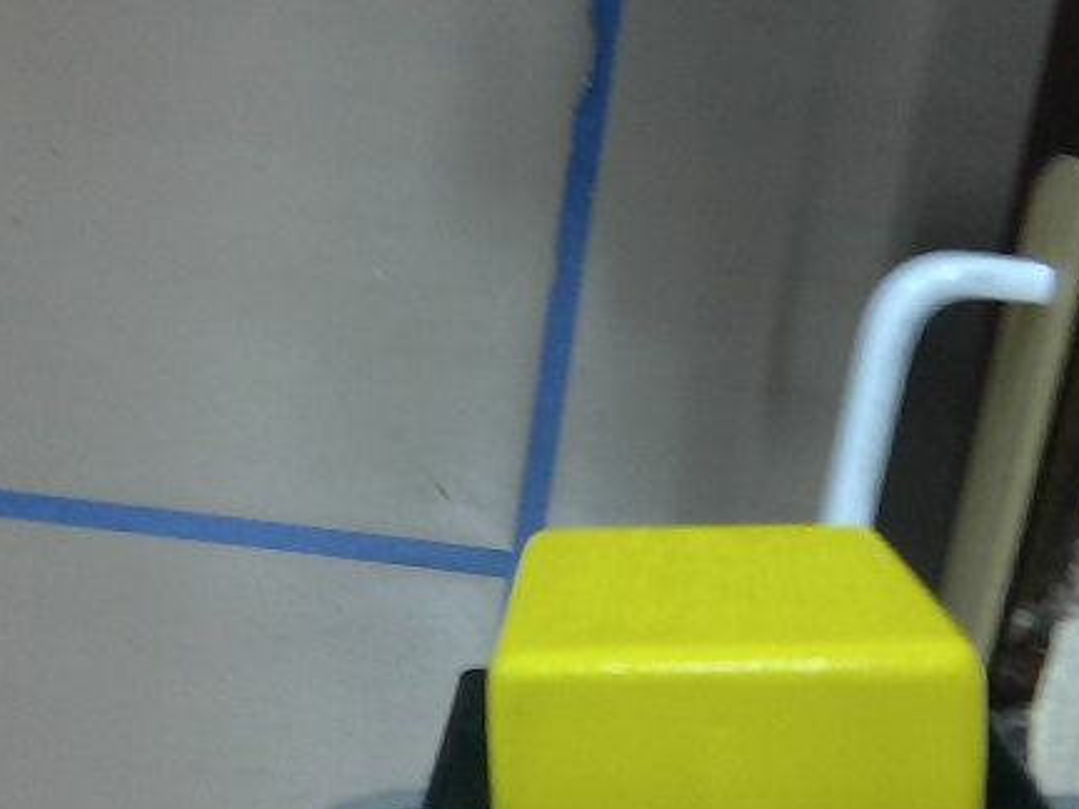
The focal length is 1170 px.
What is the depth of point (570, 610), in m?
0.13
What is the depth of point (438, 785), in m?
0.12
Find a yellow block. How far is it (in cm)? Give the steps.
Position in the image: (738, 710)
Opposite edges: (490, 742), (982, 742)
Apparent size = 982 - 490 = 492 px
Real size ≈ 5.0 cm
Depth = focal length * real size / apparent size = 1170 * 5.0 / 492 = 11.9 cm
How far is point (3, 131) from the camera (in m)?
0.36
